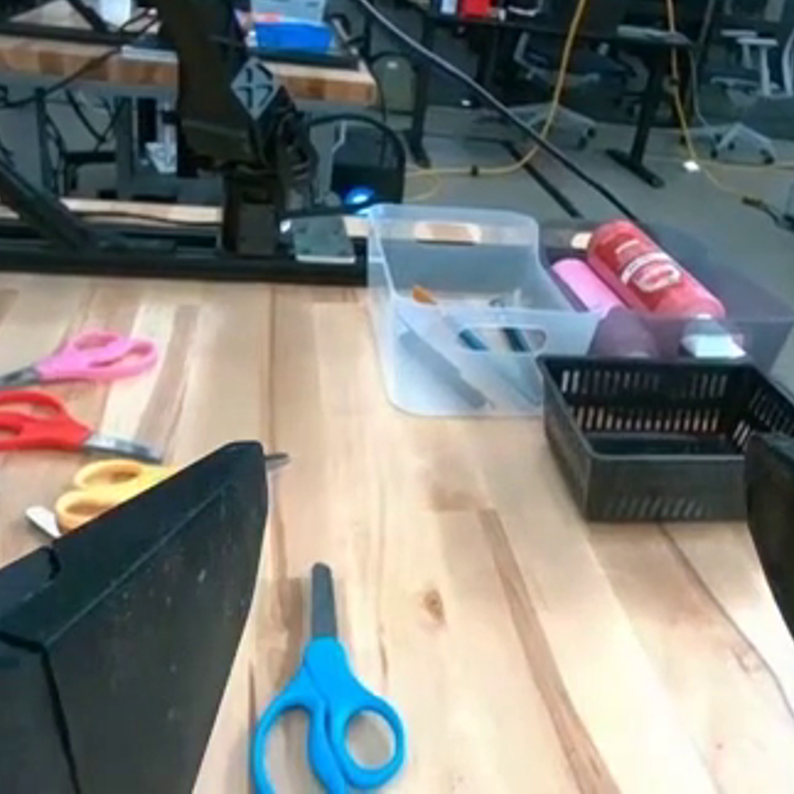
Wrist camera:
Q1. Project the fingertip-to-blue scissors vector onto the approach axis: how long is it?
A1. ~6 inches

Q2. Is the blue scissors located at the right of the gripper, in this picture?
A2. No

